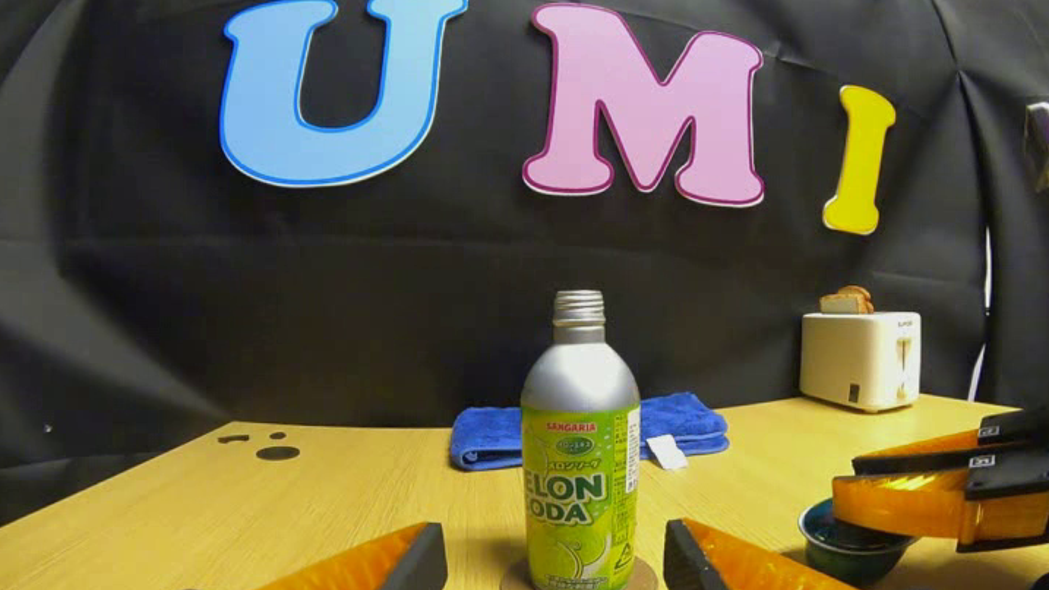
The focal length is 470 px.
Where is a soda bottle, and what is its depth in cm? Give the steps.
Position in the image: (578, 466)
Opposite edges: (523, 445), (638, 445)
Span in the image = 638 - 523 = 115 px
Physical span ≈ 5.9 cm
Distance = focal length · physical span / span in the image = 470 · 5.9 / 115 = 24.1 cm
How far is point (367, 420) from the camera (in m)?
0.573
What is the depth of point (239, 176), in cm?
50.0
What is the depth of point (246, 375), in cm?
54.1
